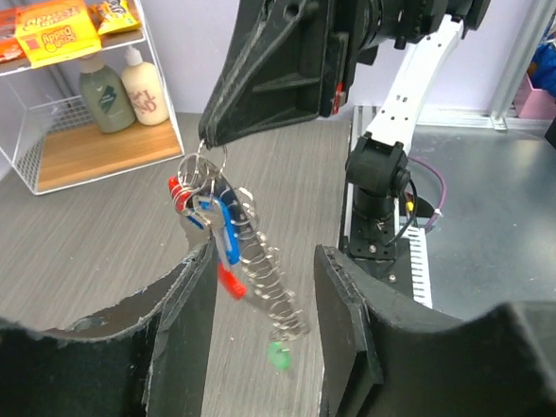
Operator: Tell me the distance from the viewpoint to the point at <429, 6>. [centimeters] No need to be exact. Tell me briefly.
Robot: From where the picture was taken, the point at <429, 6> is about 29 centimeters away.
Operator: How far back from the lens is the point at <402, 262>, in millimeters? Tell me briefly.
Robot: The point at <402, 262> lies at roughly 561 millimeters from the camera.
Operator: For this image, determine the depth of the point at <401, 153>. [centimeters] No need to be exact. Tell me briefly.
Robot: From where the picture was taken, the point at <401, 153> is about 50 centimeters away.
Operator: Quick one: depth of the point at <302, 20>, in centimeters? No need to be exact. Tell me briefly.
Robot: Looking through the camera, the point at <302, 20> is about 20 centimeters away.
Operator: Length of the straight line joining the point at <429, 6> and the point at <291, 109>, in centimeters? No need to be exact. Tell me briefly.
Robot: The distance from the point at <429, 6> to the point at <291, 109> is 16 centimeters.
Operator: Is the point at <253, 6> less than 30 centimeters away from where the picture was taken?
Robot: yes
